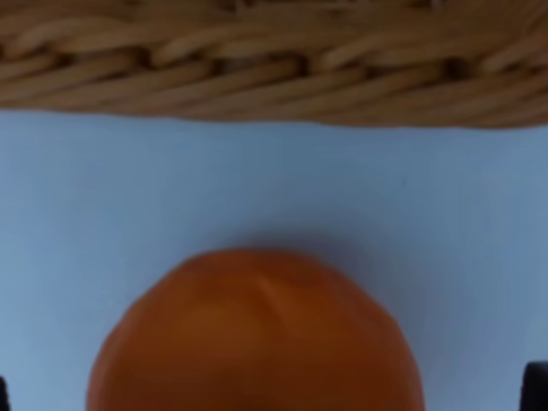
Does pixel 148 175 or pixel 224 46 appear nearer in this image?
pixel 224 46

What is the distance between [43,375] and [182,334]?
0.066 meters

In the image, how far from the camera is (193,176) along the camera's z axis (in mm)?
180

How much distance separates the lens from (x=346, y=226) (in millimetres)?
179

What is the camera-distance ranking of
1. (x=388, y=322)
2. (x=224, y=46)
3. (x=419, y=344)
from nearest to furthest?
(x=224, y=46) → (x=388, y=322) → (x=419, y=344)

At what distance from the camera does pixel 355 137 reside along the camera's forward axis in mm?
180

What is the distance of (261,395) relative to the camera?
0.410ft

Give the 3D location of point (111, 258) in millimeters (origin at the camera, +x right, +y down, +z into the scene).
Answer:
(-43, 14, 178)

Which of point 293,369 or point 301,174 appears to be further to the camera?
point 301,174

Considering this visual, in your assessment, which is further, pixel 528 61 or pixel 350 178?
pixel 350 178

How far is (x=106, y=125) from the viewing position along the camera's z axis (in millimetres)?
180

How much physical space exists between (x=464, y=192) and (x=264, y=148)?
0.174ft

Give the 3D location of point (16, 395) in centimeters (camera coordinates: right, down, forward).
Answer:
(-6.8, 5.0, 17.6)

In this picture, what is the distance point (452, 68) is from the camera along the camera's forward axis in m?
0.119

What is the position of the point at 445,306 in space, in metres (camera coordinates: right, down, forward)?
(0.044, 0.026, 0.179)

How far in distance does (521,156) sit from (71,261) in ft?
0.394

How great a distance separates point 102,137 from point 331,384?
3.67 inches

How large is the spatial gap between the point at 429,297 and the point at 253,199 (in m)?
0.052

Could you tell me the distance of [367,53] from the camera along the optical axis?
11.7 cm

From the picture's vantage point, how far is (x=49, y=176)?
0.179m

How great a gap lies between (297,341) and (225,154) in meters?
0.068

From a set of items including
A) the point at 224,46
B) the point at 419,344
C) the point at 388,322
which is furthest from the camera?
the point at 419,344

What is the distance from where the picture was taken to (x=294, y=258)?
0.476 ft
